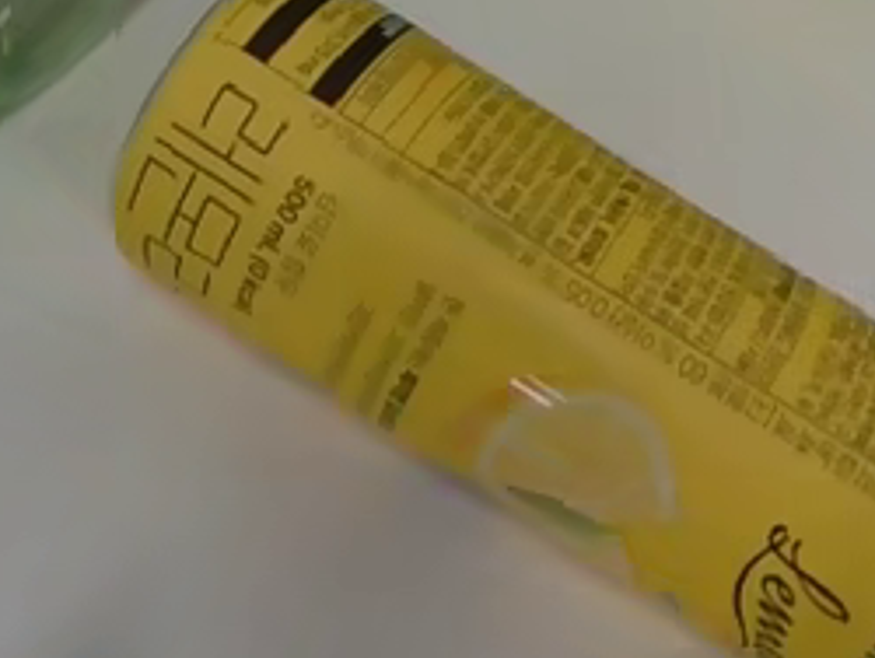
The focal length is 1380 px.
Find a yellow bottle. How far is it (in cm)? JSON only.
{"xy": [365, 204], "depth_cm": 22.0}
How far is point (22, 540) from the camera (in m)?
0.240
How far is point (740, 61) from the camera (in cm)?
33.7
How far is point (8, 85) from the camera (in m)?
0.270
